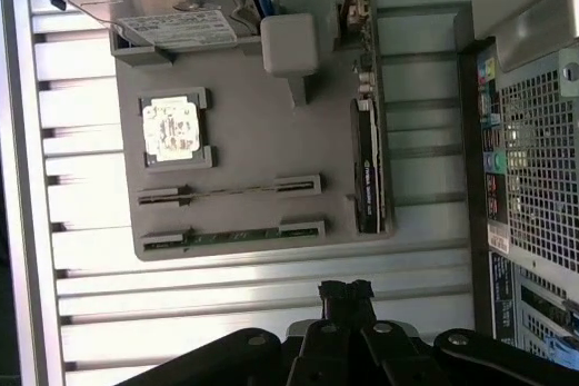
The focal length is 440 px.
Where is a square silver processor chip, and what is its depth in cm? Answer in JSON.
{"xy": [171, 124], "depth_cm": 34.4}
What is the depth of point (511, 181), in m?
0.31
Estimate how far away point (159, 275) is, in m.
0.37
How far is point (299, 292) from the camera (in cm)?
36.9
